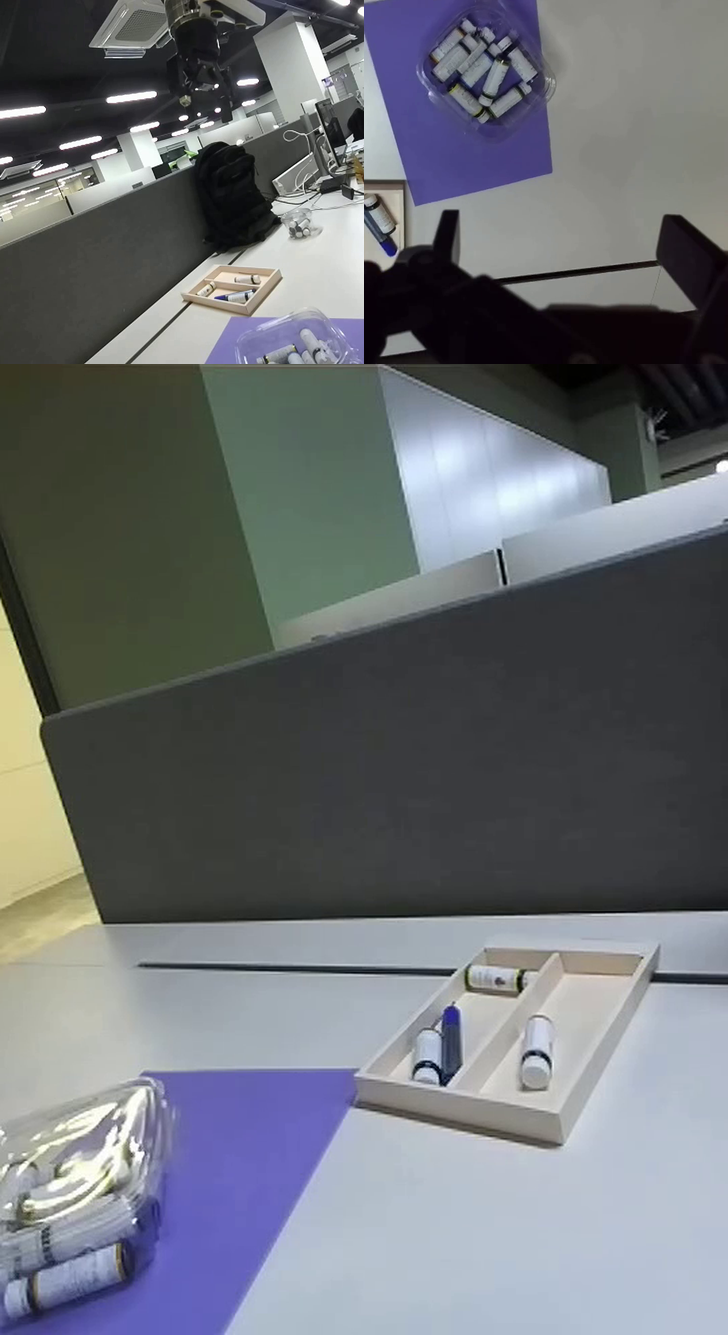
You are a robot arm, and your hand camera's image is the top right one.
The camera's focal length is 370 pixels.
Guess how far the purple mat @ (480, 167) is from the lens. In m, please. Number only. 0.65
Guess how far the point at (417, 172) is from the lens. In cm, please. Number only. 61
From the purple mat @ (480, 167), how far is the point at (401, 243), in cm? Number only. 20
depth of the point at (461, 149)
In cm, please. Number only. 62
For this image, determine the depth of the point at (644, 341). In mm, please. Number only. 90
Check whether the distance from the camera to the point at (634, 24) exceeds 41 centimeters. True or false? true
